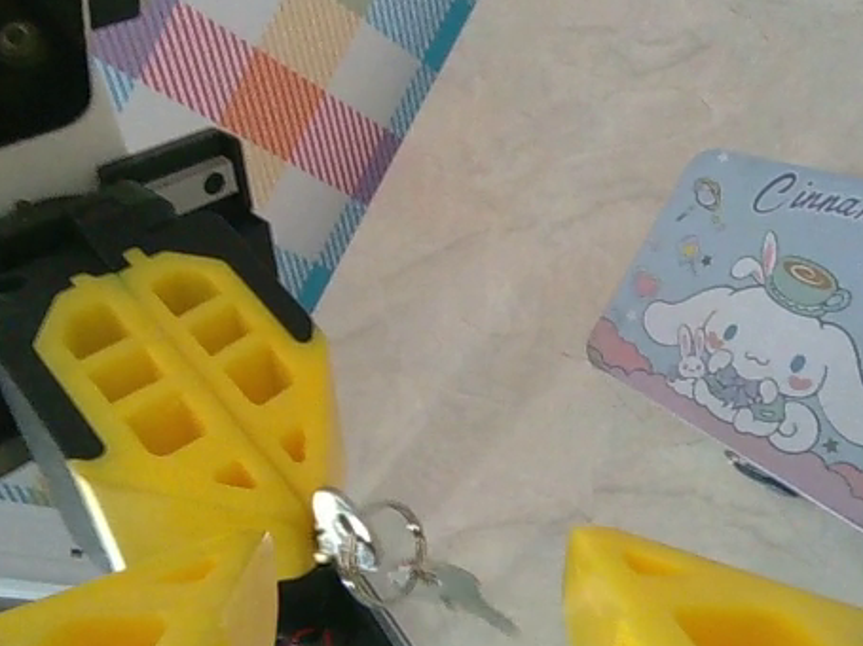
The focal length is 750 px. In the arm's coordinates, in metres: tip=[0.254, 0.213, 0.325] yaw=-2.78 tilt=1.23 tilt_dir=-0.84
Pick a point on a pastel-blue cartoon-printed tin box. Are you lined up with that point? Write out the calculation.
Pastel-blue cartoon-printed tin box: pixel (831, 330)
Spot straight below the gripper: right of the picture
Offset right in the picture ≈ 0.002 m
Offset up in the picture ≈ 0.135 m
Picture right, in the arm's axes = (cos(yaw), sin(yaw)) = (cos(-2.78), sin(-2.78)) = (-0.935, -0.354)
Picture up, in the arm's axes = (-sin(yaw), cos(yaw)) = (0.354, -0.935)
Move = offset right × picture right + offset up × picture up = 0.002 × (-0.935, -0.354) + 0.135 × (0.354, -0.935) = (0.046, -0.127) m
New position = tip + move = (0.254, 0.213) + (0.046, -0.127) = (0.300, 0.086) m
Length of the move = √(0.046² + (-0.127)²) = 0.135 m
Lined up (within 0.02 m)? 0.135 ≥ 0.02, so no
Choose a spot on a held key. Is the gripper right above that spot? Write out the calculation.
Held key: pixel (323, 518)
Spot straight below the gripper: right of the picture
Offset right in the picture ≈ -0.027 m
Offset up in the picture ≈ 0.013 m
Picture right, in the arm's axes = (cos(yaw), sin(yaw)) = (cos(-2.78), sin(-2.78)) = (-0.935, -0.354)
Picture up, in the arm's axes = (-sin(yaw), cos(yaw)) = (0.354, -0.935)
Move = offset right × picture right + offset up × picture up = -0.027 × (-0.935, -0.354) + 0.013 × (0.354, -0.935) = (0.030, -0.003) m
New position = tip + move = (0.254, 0.213) + (0.030, -0.003) = (0.284, 0.210) m
Length of the move = √(0.030² + (-0.003)²) = 0.030 m
Lined up (within 0.02 m)? 0.030 ≥ 0.02, so no
